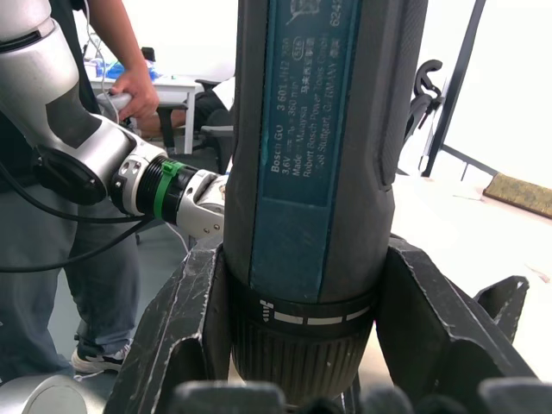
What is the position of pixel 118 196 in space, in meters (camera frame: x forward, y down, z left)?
(0.303, -0.010, 0.142)

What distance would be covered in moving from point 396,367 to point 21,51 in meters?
0.301

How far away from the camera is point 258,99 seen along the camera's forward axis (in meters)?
0.062

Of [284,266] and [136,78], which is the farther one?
[136,78]

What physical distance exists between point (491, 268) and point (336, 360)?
0.407 m

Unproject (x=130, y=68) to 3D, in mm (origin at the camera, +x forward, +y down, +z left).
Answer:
(715, -295, 312)

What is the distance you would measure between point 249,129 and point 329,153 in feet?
0.052

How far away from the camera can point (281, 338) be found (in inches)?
2.93

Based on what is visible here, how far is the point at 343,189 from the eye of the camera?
0.204 feet

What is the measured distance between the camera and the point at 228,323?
0.081 m

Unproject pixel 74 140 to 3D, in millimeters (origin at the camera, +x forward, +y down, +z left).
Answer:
(287, -57, 173)

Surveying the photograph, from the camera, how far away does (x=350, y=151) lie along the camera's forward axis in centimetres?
6.1

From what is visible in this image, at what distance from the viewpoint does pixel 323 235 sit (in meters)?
0.065

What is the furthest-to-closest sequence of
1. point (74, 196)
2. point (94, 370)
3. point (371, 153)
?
point (94, 370) → point (74, 196) → point (371, 153)

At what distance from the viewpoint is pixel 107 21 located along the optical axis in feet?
2.227

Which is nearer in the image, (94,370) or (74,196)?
(74,196)

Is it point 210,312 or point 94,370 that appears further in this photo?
point 94,370

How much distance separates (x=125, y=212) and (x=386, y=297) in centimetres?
29.2

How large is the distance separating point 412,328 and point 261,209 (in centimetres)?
3.7

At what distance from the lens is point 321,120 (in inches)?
2.38

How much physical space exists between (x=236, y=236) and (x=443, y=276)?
43 mm

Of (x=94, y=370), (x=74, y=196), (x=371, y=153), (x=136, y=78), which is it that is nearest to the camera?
(x=371, y=153)

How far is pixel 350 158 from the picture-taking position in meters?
0.061
